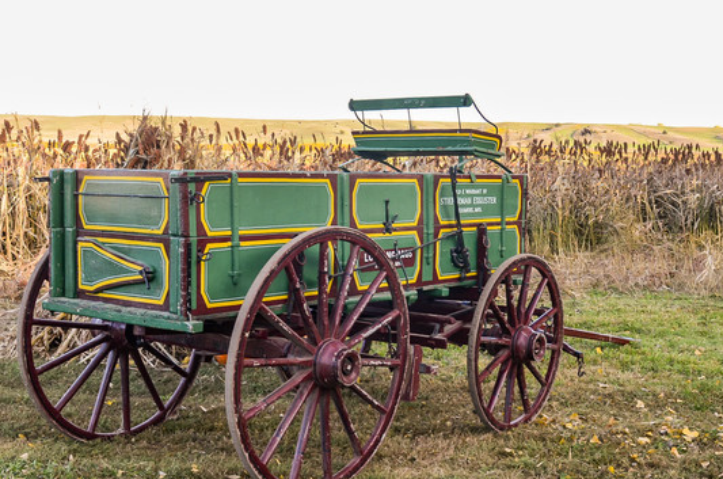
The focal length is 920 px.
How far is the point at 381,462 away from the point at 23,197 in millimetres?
6360

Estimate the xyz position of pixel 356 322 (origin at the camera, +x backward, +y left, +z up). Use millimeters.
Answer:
(-5238, 31, -471)

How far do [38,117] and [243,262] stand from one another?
52758 mm

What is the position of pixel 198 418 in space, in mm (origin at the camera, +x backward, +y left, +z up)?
(-6026, 1064, -1170)

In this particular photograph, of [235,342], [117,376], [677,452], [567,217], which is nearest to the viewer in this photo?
[235,342]

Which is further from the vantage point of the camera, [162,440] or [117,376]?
[117,376]

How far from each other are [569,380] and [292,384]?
11.0 feet

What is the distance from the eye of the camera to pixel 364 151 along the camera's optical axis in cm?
654

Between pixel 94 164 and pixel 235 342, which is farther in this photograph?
pixel 94 164

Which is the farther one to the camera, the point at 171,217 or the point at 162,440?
the point at 162,440

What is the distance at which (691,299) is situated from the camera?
10.9 m

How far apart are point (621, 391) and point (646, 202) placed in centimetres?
669

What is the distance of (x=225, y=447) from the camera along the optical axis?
5396 millimetres

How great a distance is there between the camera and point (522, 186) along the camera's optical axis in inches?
262

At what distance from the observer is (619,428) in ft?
19.3

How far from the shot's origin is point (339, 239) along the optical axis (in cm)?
468

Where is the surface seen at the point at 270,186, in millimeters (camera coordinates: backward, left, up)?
(-4639, 456, 266)

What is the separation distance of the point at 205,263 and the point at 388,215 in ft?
4.39

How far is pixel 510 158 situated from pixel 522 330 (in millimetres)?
8655

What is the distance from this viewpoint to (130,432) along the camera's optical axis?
570cm

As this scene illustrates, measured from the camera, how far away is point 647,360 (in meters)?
7.88

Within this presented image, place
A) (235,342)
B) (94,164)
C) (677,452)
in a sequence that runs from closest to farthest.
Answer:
(235,342)
(677,452)
(94,164)

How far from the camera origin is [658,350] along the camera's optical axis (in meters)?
8.26
